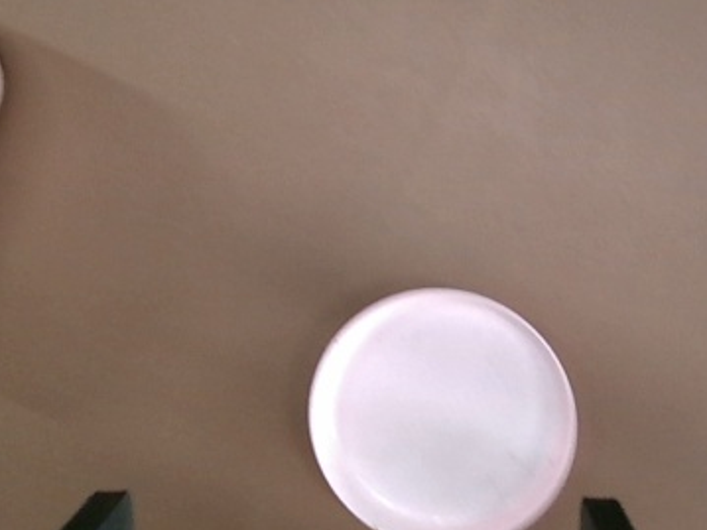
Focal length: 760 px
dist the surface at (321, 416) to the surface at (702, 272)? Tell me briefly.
Around 28 cm.
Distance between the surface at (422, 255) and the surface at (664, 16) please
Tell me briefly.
23 cm
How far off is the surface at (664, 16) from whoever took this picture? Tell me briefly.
That's 50 cm.
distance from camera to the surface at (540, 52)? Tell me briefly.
Around 51 cm.
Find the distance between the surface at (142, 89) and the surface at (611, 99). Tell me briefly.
34 cm or so.
